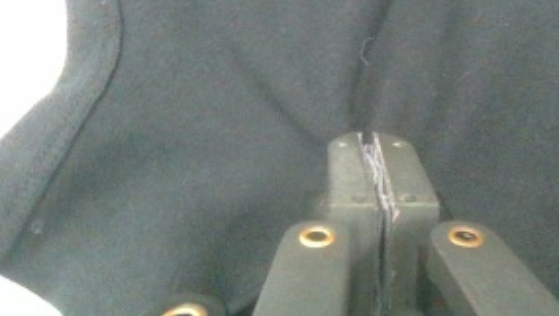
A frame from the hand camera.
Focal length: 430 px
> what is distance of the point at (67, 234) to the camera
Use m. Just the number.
0.143
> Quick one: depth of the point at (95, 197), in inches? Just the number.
5.8
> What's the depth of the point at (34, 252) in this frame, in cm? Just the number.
14.1
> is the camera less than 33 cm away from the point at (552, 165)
yes
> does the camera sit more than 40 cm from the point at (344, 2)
no
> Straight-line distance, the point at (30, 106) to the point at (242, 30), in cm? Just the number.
7.7
